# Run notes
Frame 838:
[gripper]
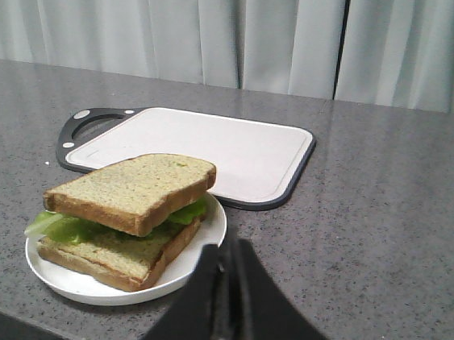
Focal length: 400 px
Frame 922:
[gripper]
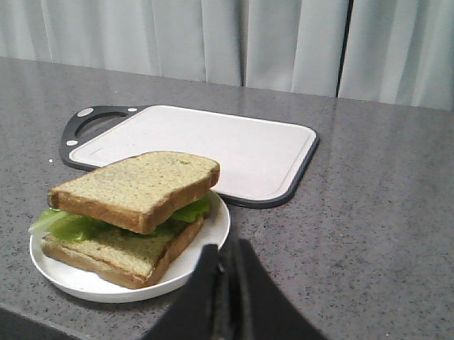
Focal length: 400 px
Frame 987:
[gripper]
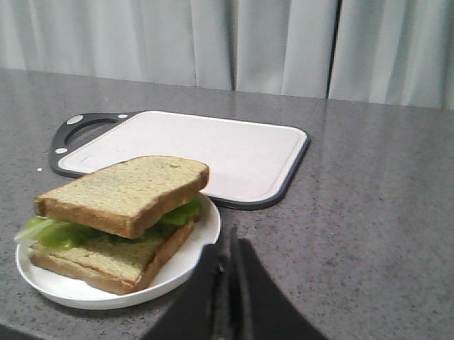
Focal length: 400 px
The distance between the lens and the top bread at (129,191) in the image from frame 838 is 34.1 cm.
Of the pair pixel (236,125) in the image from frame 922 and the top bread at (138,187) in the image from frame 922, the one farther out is pixel (236,125) in the image from frame 922.
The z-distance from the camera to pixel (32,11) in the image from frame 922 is 95.5 cm.
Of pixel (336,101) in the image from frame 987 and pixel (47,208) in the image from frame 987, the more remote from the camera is pixel (336,101) in the image from frame 987.
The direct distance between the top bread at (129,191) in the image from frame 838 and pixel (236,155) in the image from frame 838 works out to 22.9 cm.
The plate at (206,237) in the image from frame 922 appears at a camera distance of 38.2 cm.
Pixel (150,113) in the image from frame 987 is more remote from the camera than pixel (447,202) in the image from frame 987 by 25.6 cm.
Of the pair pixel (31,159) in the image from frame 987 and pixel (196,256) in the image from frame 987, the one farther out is pixel (31,159) in the image from frame 987.
